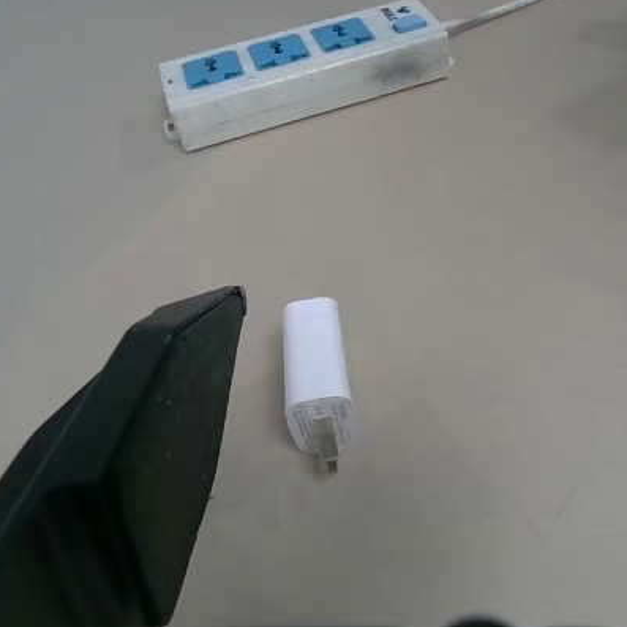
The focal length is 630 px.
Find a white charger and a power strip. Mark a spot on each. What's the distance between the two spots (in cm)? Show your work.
White charger: at (316, 381), depth ≈ 22.6 cm
Power strip: at (259, 84), depth ≈ 36.0 cm
Difference across the image ≈ 15.4 cm
Depth difference = 36.0 − 22.6 = 13.4 cm
Straight-line distance = √(difference across the image² + depth difference²) = √(15.4² + 13.4²) = 20.4 cm
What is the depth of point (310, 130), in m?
0.38
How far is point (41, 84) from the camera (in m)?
0.44
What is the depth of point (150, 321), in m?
0.08
